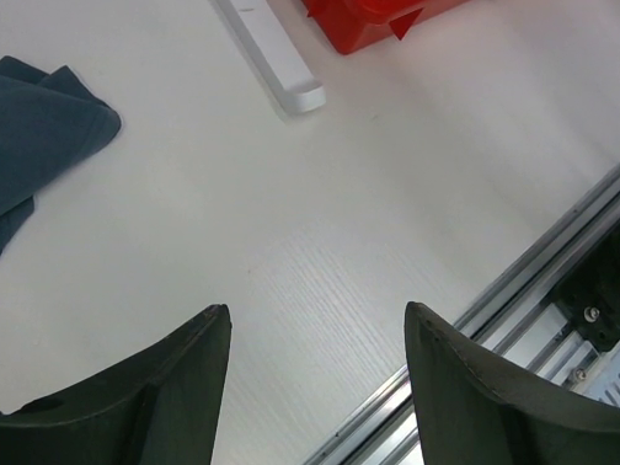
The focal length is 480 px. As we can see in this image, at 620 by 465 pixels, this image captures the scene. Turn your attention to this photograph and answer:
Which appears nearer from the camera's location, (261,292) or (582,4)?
(261,292)

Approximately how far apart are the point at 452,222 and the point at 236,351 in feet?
0.69

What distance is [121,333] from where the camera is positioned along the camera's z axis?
0.32 metres

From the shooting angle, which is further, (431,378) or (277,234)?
(277,234)

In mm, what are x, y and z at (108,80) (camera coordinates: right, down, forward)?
(-151, -113, 363)

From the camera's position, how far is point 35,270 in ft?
1.02

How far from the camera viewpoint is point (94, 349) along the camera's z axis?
0.31m

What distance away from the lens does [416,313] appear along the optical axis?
13.6 cm

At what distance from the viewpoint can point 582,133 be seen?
480mm

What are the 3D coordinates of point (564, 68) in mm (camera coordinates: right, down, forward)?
(262, -170, 499)

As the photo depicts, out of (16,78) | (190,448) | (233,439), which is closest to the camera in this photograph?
(190,448)

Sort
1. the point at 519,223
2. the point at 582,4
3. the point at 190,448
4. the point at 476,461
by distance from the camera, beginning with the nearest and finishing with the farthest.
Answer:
the point at 476,461 → the point at 190,448 → the point at 519,223 → the point at 582,4

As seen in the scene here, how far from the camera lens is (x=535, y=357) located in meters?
0.39

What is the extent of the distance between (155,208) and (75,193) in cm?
5.4

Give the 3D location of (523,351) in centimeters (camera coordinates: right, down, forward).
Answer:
(17.7, 9.8, 39.1)

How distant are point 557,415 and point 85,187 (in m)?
0.34

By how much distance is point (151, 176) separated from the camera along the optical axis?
13.81 inches

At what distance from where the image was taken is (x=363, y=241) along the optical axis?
1.250 feet

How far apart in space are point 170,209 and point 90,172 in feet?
0.20

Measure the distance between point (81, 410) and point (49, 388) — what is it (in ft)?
0.88

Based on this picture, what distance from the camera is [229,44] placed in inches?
15.73

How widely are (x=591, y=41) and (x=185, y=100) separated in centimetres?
44.0

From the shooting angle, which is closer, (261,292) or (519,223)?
(261,292)
